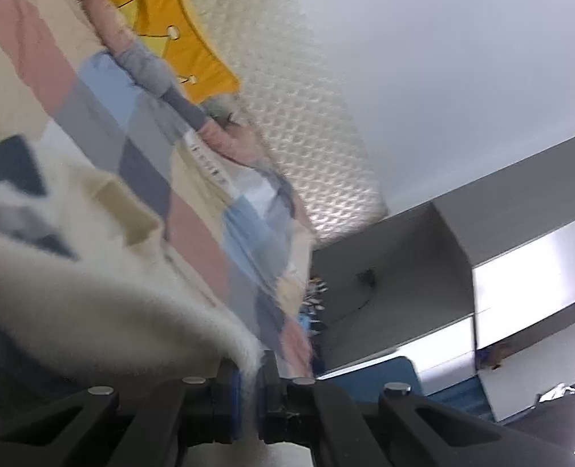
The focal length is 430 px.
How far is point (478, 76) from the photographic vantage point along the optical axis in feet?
5.78

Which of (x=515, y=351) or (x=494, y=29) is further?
(x=515, y=351)

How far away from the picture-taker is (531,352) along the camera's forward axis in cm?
234.3

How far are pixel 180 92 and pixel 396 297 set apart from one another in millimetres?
1540

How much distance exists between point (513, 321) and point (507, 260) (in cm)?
51.6

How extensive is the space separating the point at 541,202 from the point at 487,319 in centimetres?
63.7

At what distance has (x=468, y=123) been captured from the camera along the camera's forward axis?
1.91 metres

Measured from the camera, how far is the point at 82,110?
69.1 centimetres

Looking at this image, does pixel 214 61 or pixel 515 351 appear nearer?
pixel 214 61

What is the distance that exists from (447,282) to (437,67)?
106.3 cm

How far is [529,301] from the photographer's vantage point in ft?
6.42

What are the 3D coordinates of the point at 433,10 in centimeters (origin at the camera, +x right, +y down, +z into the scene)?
(62.4, -93.8, 155.0)

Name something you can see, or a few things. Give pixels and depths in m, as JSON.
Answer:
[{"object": "cream quilted headboard", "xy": [296, 92], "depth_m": 1.571}]

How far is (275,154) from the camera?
1698 mm

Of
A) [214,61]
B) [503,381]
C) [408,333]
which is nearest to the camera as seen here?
[214,61]

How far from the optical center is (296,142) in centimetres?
169.5

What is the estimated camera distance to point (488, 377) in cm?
235.8

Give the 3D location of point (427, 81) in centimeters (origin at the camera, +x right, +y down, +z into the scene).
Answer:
(62.9, -67.7, 175.5)
